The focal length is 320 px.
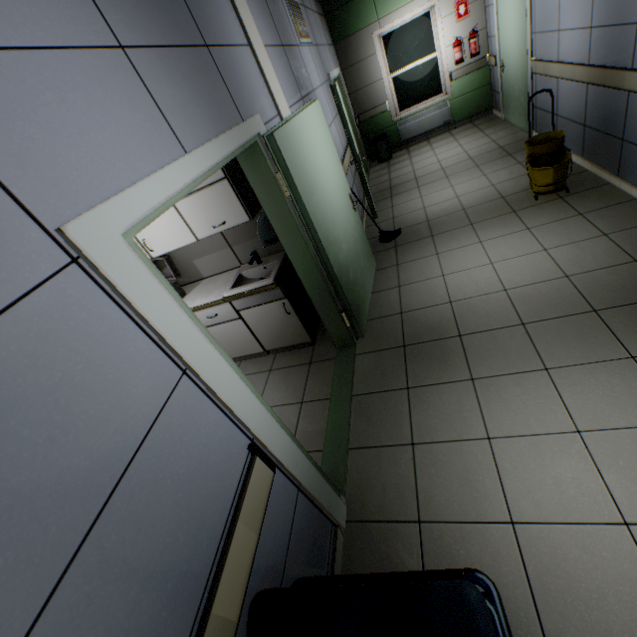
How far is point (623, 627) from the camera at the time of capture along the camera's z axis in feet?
4.43

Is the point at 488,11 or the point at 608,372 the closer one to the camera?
the point at 608,372

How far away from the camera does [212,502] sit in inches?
45.3

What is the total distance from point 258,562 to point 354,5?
30.3 feet

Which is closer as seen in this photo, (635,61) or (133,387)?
(133,387)

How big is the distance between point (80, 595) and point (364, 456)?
6.28 ft

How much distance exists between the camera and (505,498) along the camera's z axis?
185cm

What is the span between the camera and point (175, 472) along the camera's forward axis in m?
1.04

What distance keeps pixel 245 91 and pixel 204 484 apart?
240 centimetres

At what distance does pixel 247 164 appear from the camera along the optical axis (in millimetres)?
2285

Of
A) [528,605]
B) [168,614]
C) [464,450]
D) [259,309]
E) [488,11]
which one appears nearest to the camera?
[168,614]

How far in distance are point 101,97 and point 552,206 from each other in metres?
4.47

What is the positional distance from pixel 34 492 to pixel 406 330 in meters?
2.93

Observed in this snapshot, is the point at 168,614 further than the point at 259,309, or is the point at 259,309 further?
the point at 259,309

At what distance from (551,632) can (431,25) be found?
30.8 feet

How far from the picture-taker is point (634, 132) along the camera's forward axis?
313cm

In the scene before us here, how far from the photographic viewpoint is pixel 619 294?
2549mm

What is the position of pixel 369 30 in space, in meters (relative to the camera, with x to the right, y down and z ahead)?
(1.10, -6.16, 6.81)

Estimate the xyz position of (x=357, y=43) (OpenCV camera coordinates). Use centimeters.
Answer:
(86, -603, 698)

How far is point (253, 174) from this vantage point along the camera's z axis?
233cm

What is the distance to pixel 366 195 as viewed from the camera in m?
5.24

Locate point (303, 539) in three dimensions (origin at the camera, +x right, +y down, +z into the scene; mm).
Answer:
(-79, 1140, 1640)

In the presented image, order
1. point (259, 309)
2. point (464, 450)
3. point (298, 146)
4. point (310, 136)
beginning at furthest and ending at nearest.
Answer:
point (259, 309), point (310, 136), point (298, 146), point (464, 450)
